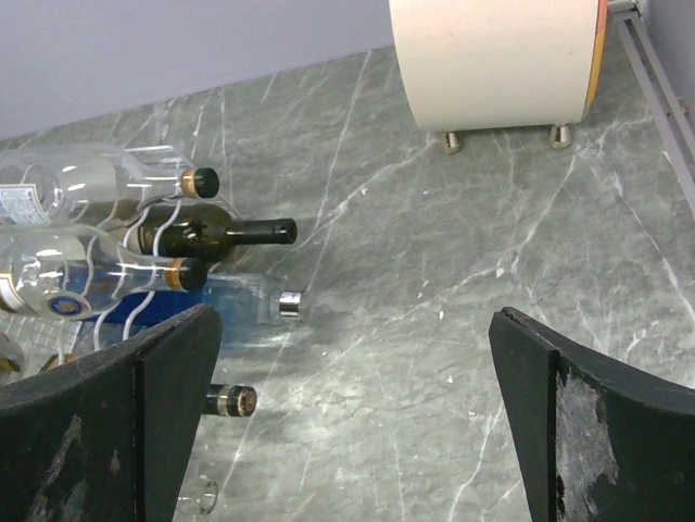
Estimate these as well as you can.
Which way is the dark green wine bottle near column 205, row 233 from the fingertips, left or right, and how far, in mm?

185 mm to the left

Looking down the gripper's axis, how far ahead of the tips is the dark green wine bottle near column 205, row 233, in mm?

about 284 mm

